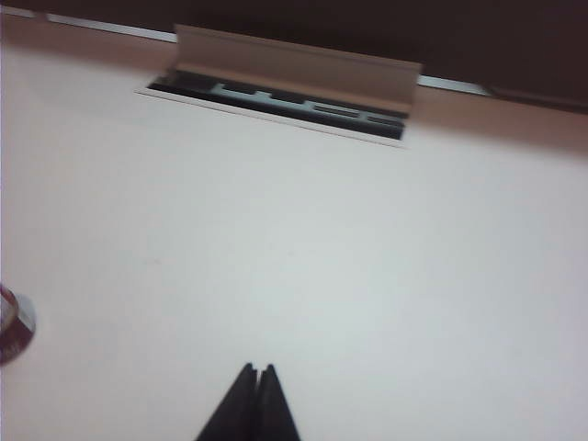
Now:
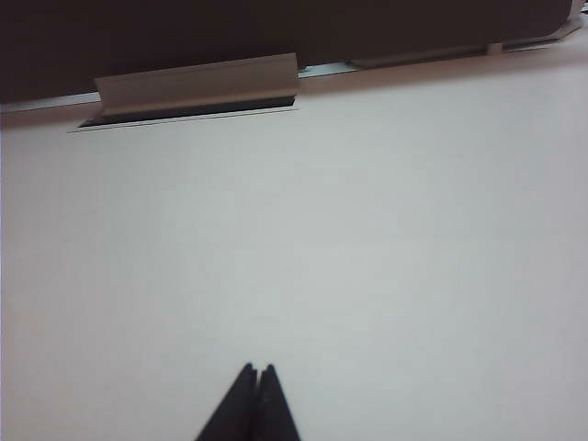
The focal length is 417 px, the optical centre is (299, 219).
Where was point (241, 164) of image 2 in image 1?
[330, 236]
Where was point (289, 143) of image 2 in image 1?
[391, 217]
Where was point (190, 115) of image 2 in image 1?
[276, 111]
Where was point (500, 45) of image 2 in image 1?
out of view
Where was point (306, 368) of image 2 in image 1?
out of view
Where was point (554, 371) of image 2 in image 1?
out of view
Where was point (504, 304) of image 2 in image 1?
out of view
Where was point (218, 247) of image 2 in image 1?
[294, 394]
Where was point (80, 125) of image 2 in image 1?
[150, 84]
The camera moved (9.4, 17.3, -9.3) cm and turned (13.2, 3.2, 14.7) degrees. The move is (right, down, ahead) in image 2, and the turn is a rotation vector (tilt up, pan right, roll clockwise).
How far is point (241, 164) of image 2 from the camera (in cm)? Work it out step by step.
In image 1: (330, 236)
Lens distortion: small
With the camera's turn undone = (330, 236) rotated by (-13.2, -3.2, -14.7) degrees = (323, 328)
Disparity in y = 328 - 164 = 164 px
Pixels from centre = 328 - 219 = 109 px
Depth = (focal length · move down - pixels from centre · move ahead) / disparity = (417 · 17.3 - 109 · (-9.3)) / 164 = (7214.1 - (-1013.7)) / 164 = 8227.8 / 164 = 50.2 cm
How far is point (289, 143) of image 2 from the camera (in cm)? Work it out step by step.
In image 1: (391, 217)
Lens distortion: small
With the camera's turn undone = (391, 217) rotated by (-13.2, -3.2, -14.7) degrees = (377, 292)
Disparity in y = 292 - 143 = 149 px
Pixels from centre = 292 - 219 = 73 px
Depth = (focal length · move down - pixels from centre · move ahead) / disparity = (417 · 17.3 - 73 · (-9.3)) / 149 = (7214.1 - (-678.9)) / 149 = 7893 / 149 = 53.0 cm
